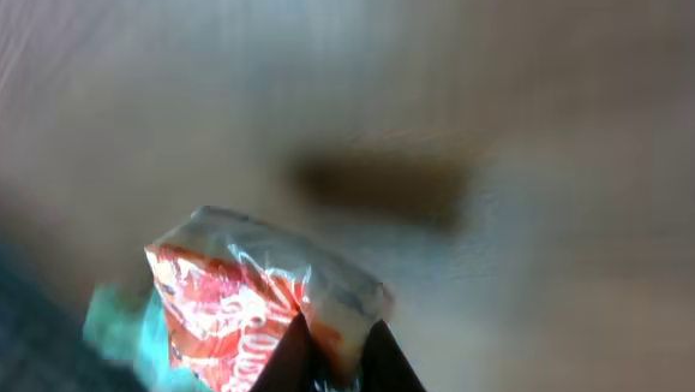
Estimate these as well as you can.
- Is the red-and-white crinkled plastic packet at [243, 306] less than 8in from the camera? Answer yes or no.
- Yes
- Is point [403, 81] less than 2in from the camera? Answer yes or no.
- No
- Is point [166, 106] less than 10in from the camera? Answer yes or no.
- Yes
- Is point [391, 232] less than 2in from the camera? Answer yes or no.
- No
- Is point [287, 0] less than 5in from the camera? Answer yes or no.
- Yes
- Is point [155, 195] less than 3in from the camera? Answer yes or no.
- No
